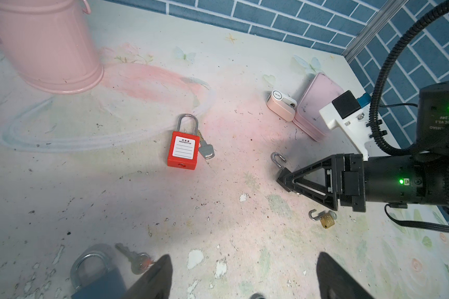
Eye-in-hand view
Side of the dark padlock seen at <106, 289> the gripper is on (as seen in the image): right
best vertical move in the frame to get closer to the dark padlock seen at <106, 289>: down
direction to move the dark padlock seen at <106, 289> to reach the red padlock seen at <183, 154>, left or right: right
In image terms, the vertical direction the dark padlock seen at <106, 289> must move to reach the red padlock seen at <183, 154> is up.
